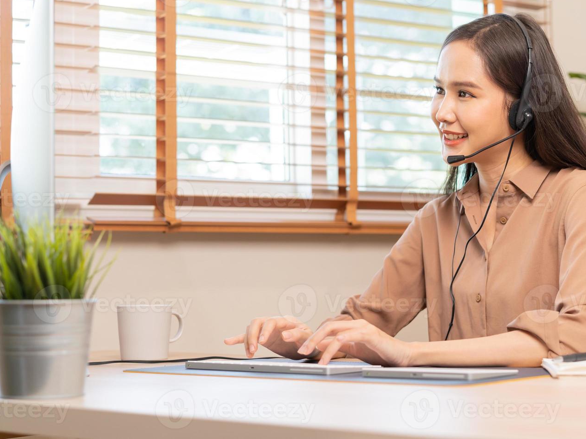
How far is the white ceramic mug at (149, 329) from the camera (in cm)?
128.2
